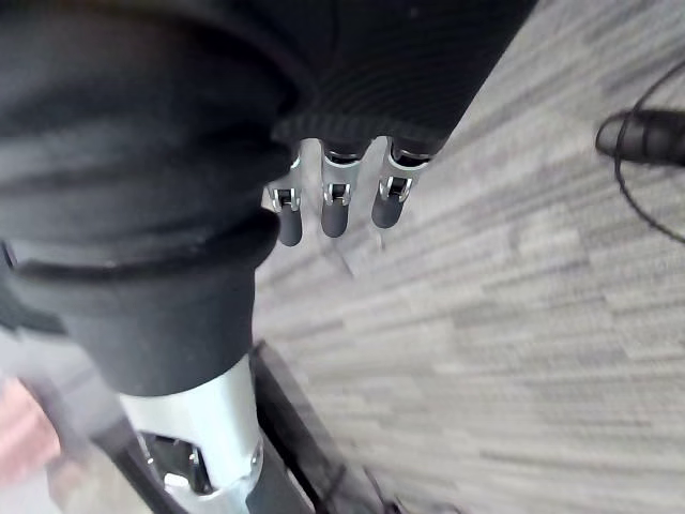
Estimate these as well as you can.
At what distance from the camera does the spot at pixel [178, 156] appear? 46 mm
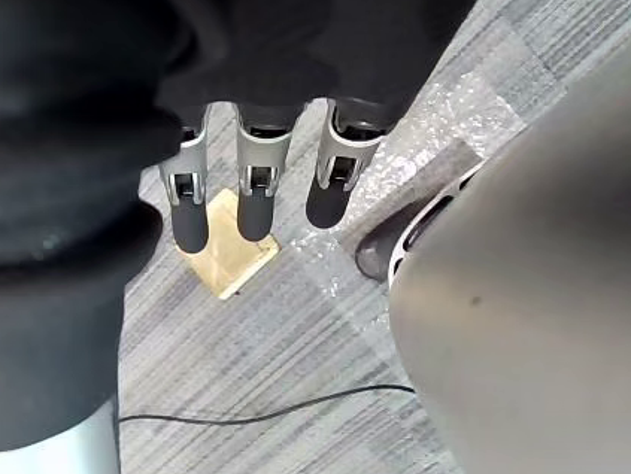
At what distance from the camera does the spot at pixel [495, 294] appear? 96 mm
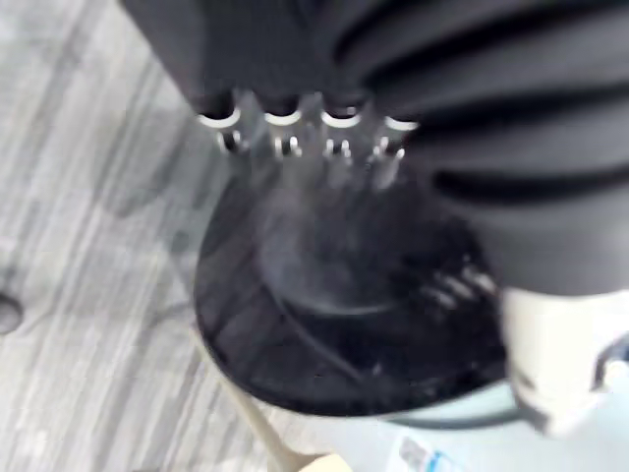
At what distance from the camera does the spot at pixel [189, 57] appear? 83 mm
